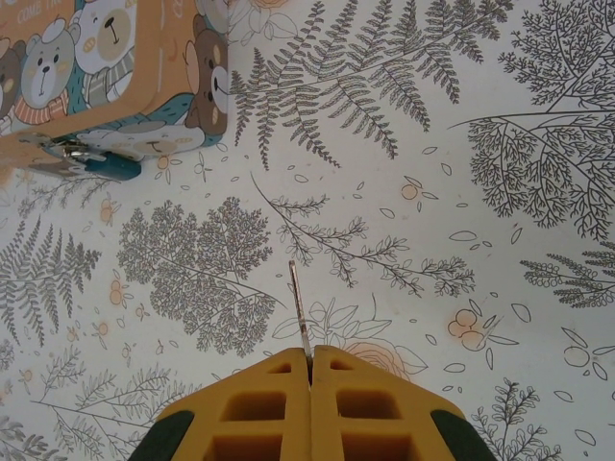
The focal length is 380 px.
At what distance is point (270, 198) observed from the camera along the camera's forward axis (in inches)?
8.40

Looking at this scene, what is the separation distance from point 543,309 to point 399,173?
8.5cm

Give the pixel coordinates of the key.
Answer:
(298, 307)

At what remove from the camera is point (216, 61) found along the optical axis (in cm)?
22.2

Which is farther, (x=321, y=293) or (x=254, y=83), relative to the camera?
(x=254, y=83)

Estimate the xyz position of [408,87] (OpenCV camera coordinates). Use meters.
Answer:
(0.050, -0.070, 0.187)

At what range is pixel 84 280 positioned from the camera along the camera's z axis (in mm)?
271

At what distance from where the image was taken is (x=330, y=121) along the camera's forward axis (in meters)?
0.203

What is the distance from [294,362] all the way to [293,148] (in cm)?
14.8

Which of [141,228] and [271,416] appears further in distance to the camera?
[141,228]

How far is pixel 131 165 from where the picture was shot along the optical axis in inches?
9.93

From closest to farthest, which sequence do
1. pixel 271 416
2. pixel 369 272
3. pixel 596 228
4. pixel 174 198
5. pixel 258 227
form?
1. pixel 271 416
2. pixel 596 228
3. pixel 369 272
4. pixel 258 227
5. pixel 174 198

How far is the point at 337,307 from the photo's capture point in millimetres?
189

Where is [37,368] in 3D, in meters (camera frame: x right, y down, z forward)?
(-0.203, 0.104, 0.282)

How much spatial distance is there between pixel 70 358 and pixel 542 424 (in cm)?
28.9

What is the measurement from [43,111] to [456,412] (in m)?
0.223

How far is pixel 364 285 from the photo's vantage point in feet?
0.606

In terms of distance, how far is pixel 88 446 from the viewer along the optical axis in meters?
0.250
